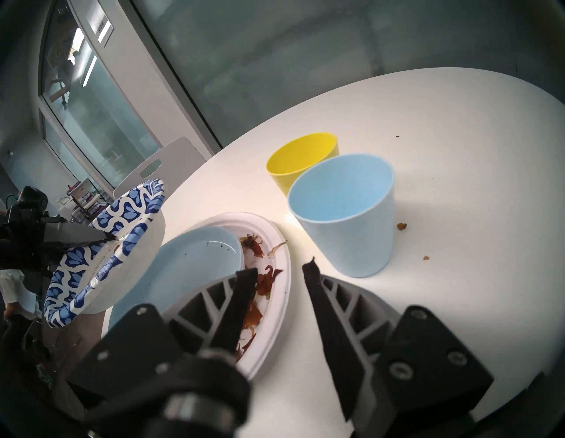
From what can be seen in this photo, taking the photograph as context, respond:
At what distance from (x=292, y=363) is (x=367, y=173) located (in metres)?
0.159

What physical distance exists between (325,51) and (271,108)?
336mm

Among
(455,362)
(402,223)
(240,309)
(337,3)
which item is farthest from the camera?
(337,3)

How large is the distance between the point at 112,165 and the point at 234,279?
357.0 cm

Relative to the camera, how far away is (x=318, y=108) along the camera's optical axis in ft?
1.865

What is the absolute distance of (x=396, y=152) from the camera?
11.22 inches

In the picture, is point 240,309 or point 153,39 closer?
point 240,309

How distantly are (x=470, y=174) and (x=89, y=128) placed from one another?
133.92 inches

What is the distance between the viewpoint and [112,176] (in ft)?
10.108

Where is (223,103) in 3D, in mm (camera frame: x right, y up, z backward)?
(-279, 551, -1027)

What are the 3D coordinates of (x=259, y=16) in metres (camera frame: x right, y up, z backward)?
(-0.071, 0.694, -0.651)

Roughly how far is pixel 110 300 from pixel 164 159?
99.4 centimetres

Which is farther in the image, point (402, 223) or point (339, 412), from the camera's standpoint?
point (402, 223)

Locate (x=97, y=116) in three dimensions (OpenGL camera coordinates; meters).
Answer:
(-1.855, 1.002, -1.860)

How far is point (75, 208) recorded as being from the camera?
152.53 inches

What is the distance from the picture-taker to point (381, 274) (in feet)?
0.573

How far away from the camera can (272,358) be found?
0.162m

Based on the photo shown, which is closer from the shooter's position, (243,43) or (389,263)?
(389,263)

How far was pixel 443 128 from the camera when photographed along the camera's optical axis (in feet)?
0.908

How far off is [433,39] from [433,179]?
588mm

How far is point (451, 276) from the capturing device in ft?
0.479

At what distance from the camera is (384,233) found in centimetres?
14.5

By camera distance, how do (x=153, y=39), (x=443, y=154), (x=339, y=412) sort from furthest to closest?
(x=153, y=39)
(x=443, y=154)
(x=339, y=412)
